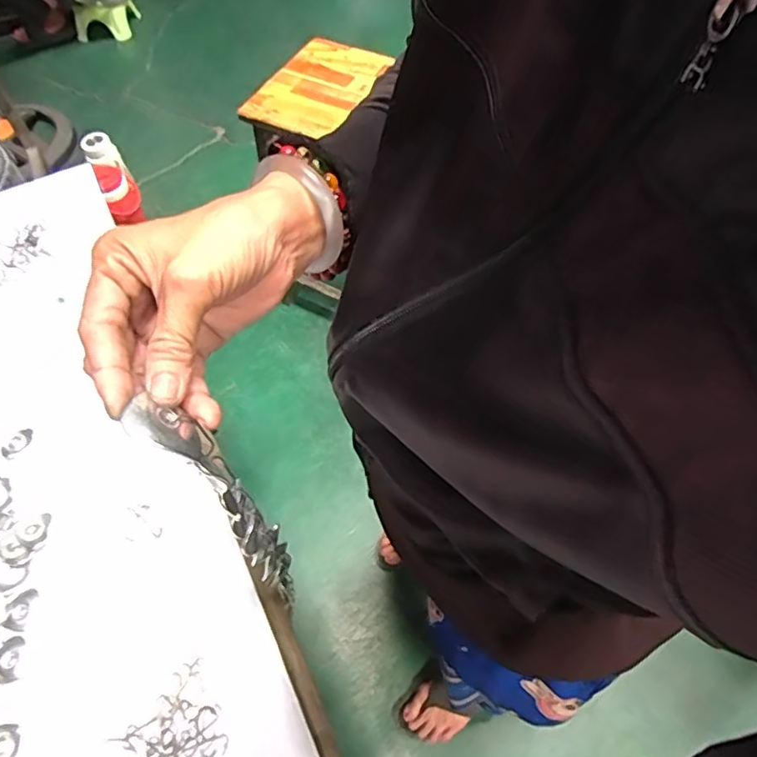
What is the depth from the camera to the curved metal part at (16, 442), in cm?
56.8
